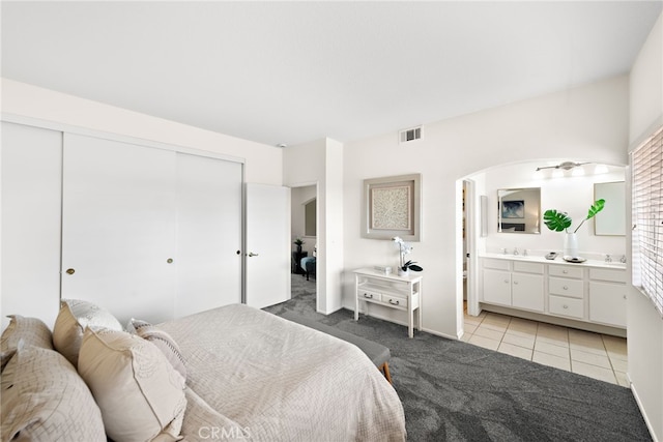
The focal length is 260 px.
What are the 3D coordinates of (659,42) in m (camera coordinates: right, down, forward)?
(1.91, -1.04, 1.52)

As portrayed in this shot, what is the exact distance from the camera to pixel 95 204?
2602 millimetres

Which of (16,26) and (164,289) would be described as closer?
(16,26)

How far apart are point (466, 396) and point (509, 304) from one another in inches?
83.0

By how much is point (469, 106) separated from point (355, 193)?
178 cm

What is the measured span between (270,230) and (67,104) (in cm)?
256

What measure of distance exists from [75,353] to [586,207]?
5027 millimetres

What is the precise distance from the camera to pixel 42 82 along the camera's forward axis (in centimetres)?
225

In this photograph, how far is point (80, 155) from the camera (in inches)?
99.3

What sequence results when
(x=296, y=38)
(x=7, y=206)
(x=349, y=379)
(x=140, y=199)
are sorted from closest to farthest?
(x=349, y=379) → (x=296, y=38) → (x=7, y=206) → (x=140, y=199)

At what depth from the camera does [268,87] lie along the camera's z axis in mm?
2355

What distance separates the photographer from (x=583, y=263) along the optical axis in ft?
10.4

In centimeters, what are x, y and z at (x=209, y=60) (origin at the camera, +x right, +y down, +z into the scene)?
(-92, -121, 196)

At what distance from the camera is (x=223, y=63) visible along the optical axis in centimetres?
200

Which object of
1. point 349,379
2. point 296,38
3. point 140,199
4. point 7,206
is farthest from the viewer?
point 140,199

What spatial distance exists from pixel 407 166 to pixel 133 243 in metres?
3.33

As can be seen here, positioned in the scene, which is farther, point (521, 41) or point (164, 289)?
point (164, 289)

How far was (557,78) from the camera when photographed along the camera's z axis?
2164 millimetres

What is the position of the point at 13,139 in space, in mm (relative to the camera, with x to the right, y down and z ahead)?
(-2699, -696, 2217)

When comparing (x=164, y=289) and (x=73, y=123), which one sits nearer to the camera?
(x=73, y=123)

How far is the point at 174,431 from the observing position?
97 cm

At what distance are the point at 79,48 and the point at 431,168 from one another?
10.9 ft

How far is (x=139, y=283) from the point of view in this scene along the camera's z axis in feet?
9.40
